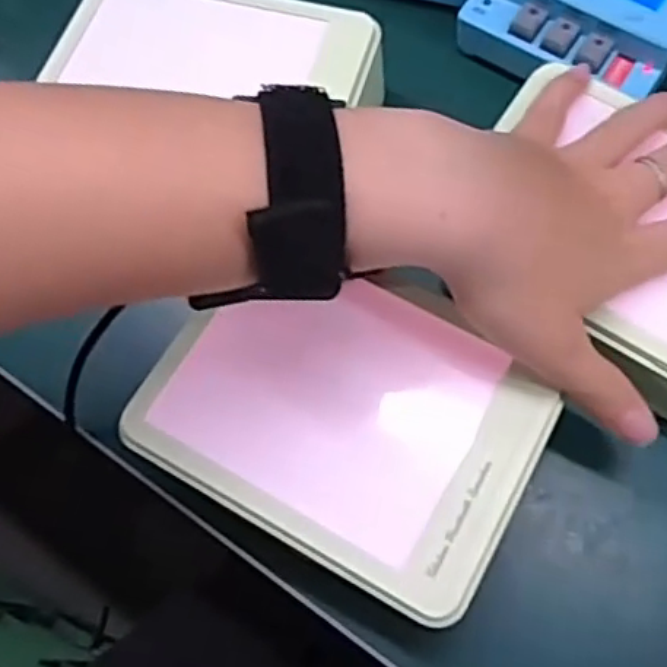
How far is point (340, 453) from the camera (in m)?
0.290
